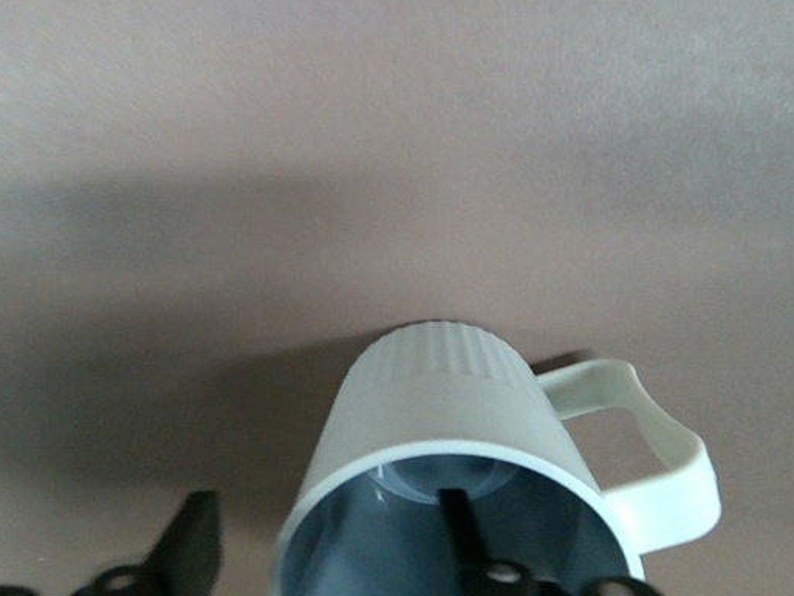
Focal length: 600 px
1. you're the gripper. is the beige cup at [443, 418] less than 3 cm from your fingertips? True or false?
false
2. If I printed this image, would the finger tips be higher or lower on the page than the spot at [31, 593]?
higher
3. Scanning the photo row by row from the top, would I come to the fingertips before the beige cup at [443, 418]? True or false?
false
